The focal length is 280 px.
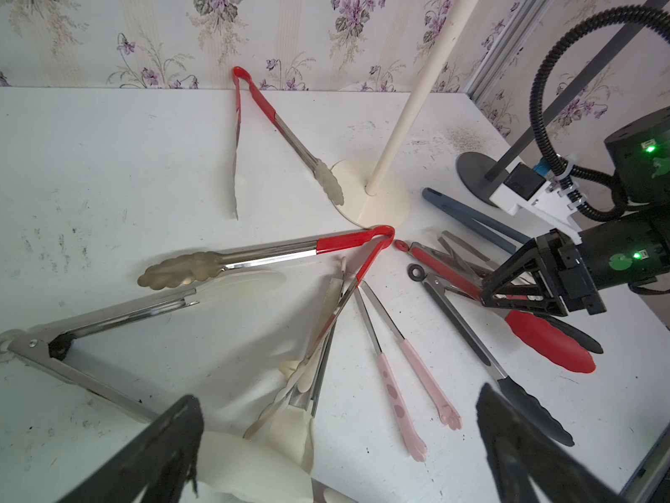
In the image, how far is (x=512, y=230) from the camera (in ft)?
1.464

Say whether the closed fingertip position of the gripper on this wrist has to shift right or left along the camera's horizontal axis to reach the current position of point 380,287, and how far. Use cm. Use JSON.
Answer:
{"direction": "right", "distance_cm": 5.9}

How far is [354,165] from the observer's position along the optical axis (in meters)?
0.466

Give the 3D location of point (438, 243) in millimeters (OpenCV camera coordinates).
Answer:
(163, -12, 439)

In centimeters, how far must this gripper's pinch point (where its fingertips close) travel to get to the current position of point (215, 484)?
12.0

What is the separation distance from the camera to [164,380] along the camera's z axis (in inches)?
10.25

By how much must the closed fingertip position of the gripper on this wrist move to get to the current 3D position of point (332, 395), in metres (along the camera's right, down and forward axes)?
(-0.004, 0.089, 0.197)

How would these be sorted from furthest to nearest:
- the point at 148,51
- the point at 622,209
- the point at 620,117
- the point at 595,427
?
the point at 620,117
the point at 148,51
the point at 595,427
the point at 622,209

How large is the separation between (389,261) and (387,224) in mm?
59

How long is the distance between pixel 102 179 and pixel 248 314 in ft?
0.762

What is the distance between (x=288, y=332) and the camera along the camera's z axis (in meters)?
0.311

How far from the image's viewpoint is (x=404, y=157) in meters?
0.523

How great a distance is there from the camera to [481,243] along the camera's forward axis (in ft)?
1.532

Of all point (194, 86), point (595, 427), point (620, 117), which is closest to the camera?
point (595, 427)

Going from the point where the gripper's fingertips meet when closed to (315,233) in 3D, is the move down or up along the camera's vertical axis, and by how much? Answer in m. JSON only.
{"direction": "up", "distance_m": 0.073}

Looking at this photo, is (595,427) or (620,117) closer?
(595,427)

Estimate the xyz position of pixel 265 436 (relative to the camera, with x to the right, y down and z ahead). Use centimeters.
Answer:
(-5.3, 13.3, 21.9)

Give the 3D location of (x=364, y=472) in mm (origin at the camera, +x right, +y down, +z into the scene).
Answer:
(28, 195, 269)

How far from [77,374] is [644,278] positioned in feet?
1.582

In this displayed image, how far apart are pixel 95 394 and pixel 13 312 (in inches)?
4.40

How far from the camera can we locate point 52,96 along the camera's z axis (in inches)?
14.75

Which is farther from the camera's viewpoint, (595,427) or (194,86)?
(194,86)

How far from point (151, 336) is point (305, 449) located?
0.569ft

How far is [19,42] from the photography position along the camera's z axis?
0.355 meters

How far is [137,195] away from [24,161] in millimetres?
119

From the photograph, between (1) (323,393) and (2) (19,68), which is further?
(2) (19,68)

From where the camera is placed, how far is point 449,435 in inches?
12.03
